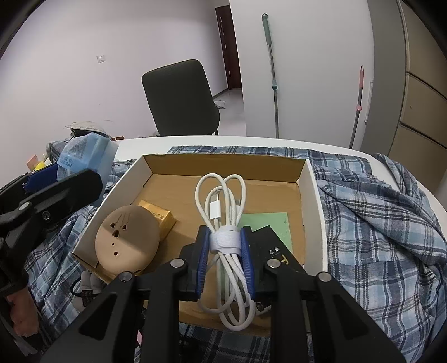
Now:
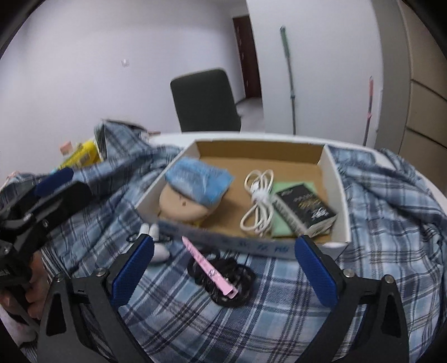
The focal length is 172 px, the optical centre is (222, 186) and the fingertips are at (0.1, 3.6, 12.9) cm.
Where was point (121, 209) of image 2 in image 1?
[71, 242]
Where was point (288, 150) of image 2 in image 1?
[260, 165]
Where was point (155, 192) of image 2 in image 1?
[94, 229]
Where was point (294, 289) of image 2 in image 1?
[245, 361]
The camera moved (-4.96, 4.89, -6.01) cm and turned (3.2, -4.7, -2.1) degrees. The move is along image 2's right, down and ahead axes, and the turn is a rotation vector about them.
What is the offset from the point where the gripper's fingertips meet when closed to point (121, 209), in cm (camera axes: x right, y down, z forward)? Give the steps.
In image 1: (71, 242)
Lens distortion: too large to triangulate
Depth ≈ 25.2 cm
Right of the camera ≈ -17.1 cm
Down from the camera ≈ 3.8 cm
Offset = (right, down, depth) − fingertips = (-17.1, 3.8, 25.2) − (0.1, 3.6, 12.9) = (-17.2, 0.2, 12.3) cm
Would the fingertips close on that exact spot? no
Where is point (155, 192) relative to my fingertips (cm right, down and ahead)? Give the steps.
In image 1: (94, 229)
Lens distortion: too large to triangulate
Depth ≈ 23.0 cm
Right of the camera ≈ -9.5 cm
Down from the camera ≈ 0.9 cm
Offset = (right, down, depth) − fingertips = (-9.5, 0.9, 23.0) − (0.1, 3.6, 12.9) = (-9.6, -2.7, 10.1) cm
Would the fingertips close on that exact spot? no
